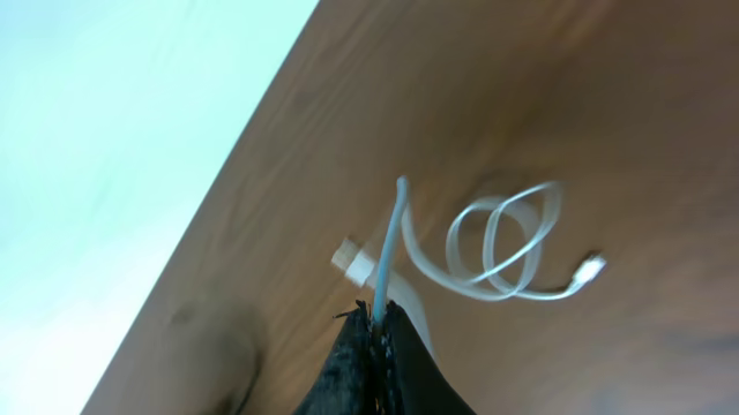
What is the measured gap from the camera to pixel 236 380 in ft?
1.653

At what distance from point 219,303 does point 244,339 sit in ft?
0.253

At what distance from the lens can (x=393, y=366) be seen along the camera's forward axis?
0.067m

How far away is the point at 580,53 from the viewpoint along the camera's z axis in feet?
1.006

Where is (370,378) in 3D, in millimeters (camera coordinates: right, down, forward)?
(1, 31, 68)

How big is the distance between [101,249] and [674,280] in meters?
0.720

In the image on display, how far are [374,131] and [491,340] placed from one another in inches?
9.69

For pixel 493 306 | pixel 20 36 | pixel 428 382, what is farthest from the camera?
pixel 20 36

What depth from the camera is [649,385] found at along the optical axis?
0.822 feet

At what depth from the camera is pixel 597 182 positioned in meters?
0.286

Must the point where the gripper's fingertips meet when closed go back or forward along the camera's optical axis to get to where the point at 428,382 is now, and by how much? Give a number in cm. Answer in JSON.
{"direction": "back", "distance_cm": 3.2}

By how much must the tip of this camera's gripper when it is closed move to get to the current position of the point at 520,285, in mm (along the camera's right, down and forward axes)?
(127, 31, 214)

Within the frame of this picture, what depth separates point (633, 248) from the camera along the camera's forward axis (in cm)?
26.6

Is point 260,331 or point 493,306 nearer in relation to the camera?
point 493,306

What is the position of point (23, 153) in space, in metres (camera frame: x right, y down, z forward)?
(-0.424, -0.064, 0.460)

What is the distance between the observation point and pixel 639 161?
27.2cm

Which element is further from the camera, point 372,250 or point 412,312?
point 372,250

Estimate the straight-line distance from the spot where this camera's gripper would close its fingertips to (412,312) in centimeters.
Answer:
28.0

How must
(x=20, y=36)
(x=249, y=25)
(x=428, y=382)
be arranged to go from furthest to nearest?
1. (x=249, y=25)
2. (x=20, y=36)
3. (x=428, y=382)

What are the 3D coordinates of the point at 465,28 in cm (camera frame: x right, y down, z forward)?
(10.1, -17.9, 37.5)

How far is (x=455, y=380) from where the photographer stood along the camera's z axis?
0.328 metres

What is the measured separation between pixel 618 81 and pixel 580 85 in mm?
26

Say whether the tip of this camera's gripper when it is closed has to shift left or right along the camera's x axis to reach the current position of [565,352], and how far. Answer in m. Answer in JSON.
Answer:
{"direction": "right", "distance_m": 0.151}

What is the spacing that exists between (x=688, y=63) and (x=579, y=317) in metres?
0.198

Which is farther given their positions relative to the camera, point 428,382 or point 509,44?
point 509,44

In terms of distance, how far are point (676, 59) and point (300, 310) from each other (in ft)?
1.390

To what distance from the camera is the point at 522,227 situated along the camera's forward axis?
1.032ft
